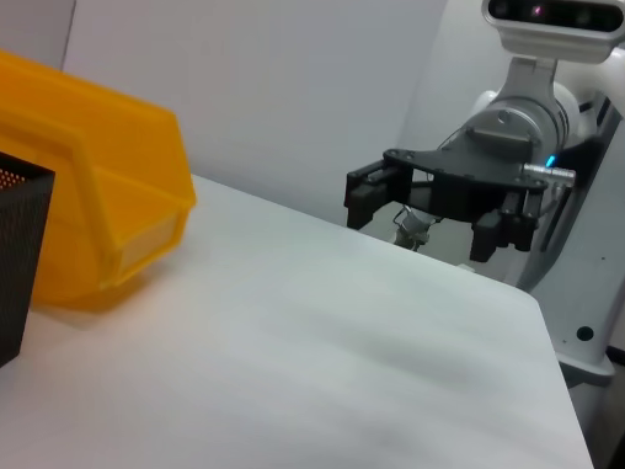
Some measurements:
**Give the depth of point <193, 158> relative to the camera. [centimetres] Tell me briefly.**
Roughly 89.7 centimeters from the viewpoint.

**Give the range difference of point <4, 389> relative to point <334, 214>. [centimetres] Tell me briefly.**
About -51.6 centimeters.

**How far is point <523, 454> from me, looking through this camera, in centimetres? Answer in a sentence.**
Point <523, 454> sits about 49.6 centimeters away.

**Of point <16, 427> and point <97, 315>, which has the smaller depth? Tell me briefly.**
Point <16, 427>.

